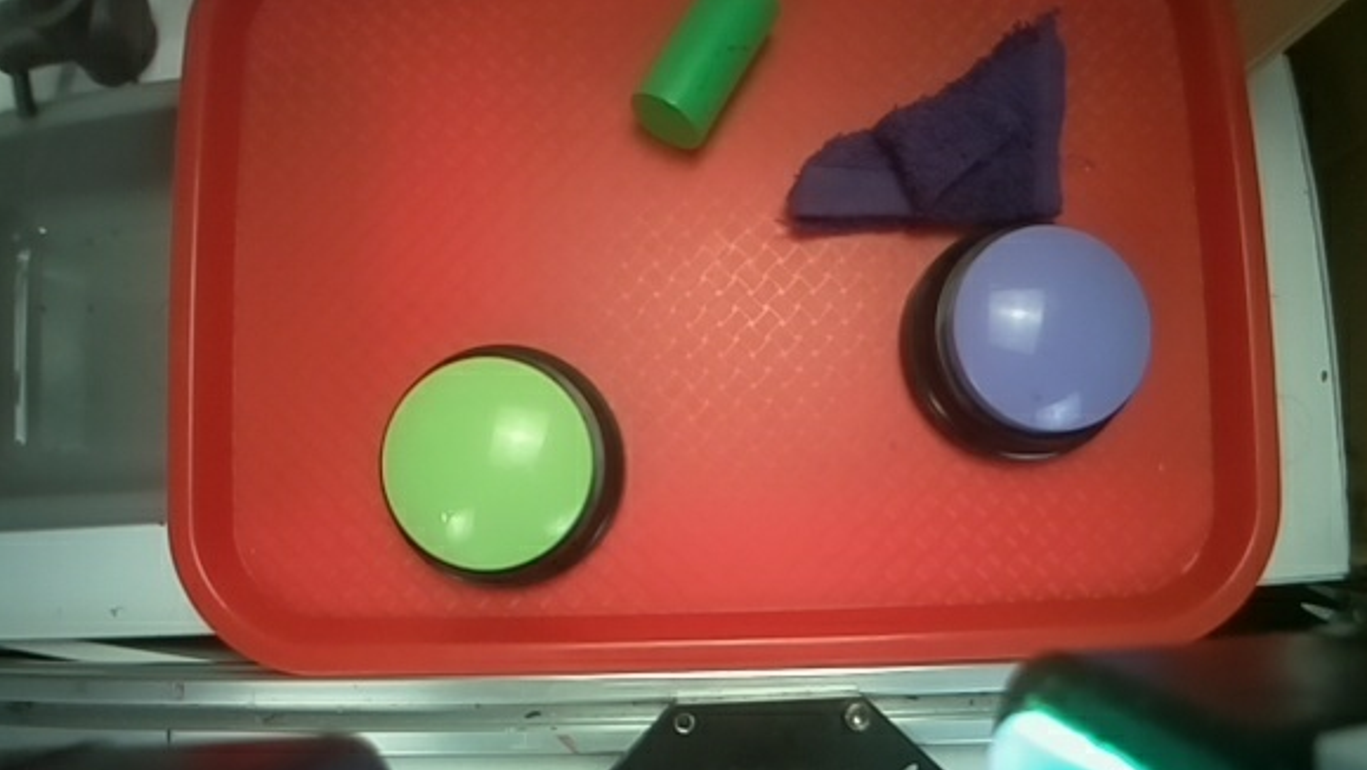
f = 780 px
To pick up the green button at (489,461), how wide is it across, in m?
About 0.071 m.
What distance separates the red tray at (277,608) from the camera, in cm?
About 27.6 cm.
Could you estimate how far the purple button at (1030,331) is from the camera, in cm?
About 25.5 cm.
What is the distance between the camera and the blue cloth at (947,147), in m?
About 0.266 m.
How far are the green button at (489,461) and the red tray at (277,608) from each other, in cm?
About 10.4 cm.
